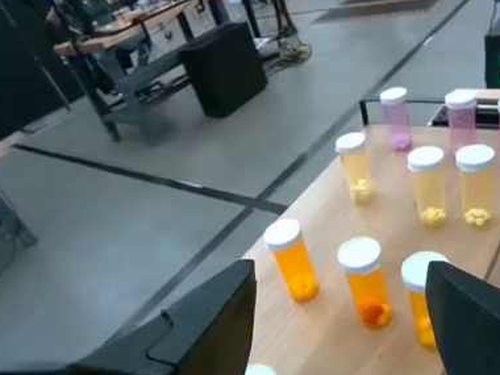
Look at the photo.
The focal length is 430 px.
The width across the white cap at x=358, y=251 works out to 2.5cm.
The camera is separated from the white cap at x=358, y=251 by 25.4cm.
